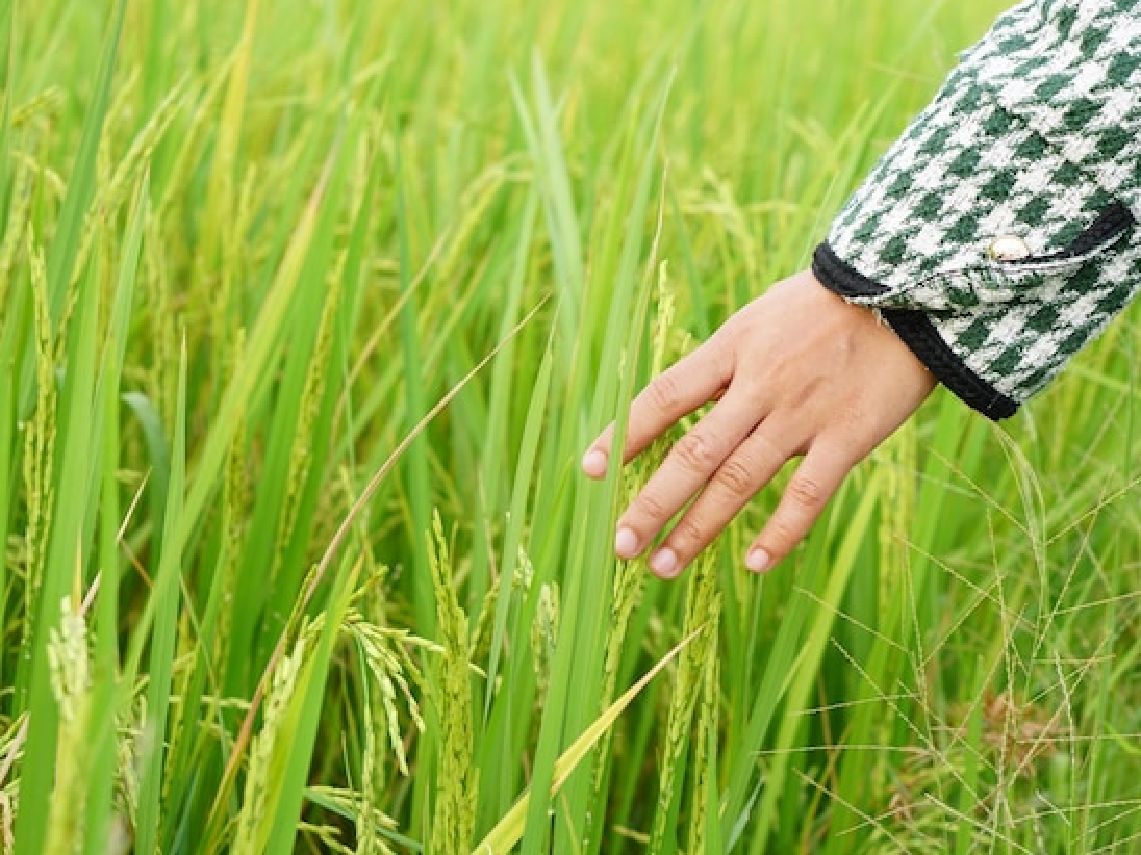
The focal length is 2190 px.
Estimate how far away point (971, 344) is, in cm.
106.9
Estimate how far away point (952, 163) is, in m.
1.067
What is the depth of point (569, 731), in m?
1.009
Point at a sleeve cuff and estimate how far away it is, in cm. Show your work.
Location: (919, 340)
Edges: (815, 250), (1008, 417)
Size in pixels = √((1008 - 815)² + (417 - 250)²) = 255 px
Real size ≈ 12.5 cm
Distance = focal length × real size / size in pixels = 2190 × 12.5 / 255 = 107.4 cm
